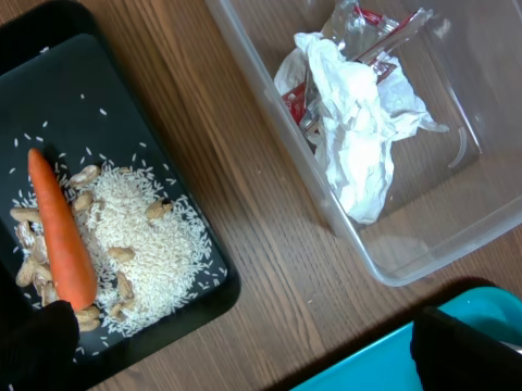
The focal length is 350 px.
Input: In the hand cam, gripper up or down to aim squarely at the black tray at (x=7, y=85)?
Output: up
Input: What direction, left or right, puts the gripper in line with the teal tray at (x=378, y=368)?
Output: right
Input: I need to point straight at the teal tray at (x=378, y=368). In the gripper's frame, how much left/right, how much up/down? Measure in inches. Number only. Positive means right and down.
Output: (5.0, 8.6)
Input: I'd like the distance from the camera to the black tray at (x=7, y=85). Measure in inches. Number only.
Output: 11.5
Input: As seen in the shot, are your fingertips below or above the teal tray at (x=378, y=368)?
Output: above
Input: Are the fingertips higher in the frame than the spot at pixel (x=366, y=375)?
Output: yes
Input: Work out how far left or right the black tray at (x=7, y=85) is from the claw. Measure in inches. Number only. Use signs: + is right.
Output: -7.8
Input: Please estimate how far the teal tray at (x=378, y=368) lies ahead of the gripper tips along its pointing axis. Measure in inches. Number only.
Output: 6.1
